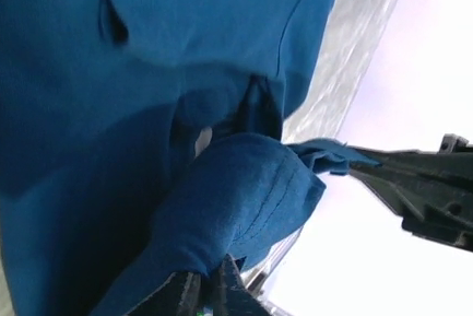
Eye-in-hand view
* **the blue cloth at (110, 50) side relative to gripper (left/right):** Left.
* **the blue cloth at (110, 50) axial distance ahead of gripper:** 4.7 centimetres.
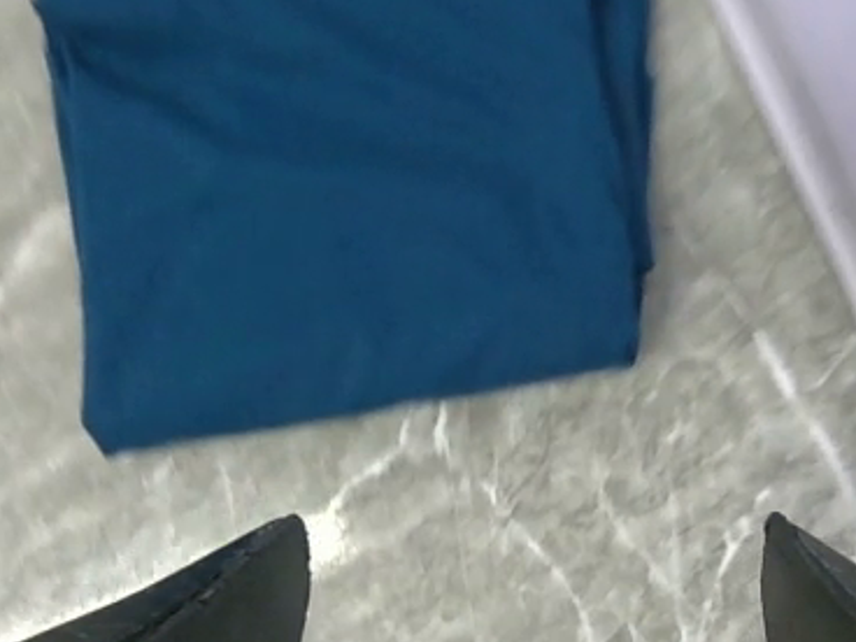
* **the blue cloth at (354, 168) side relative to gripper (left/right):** Left.
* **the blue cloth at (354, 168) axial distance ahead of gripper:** 23.3 centimetres.
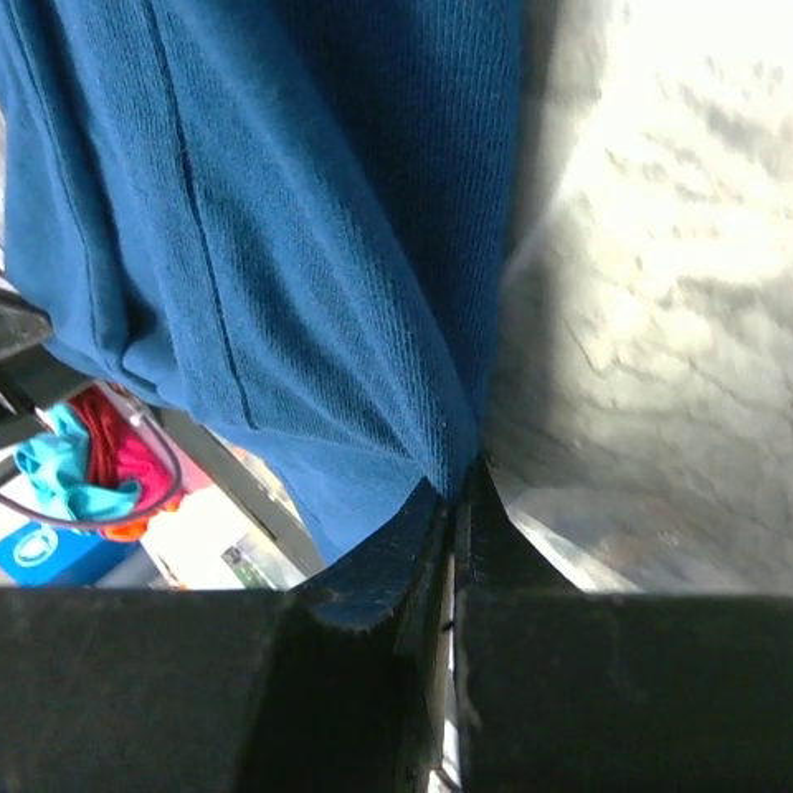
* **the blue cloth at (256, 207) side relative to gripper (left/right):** Left.
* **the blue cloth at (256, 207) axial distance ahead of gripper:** 3.1 centimetres.
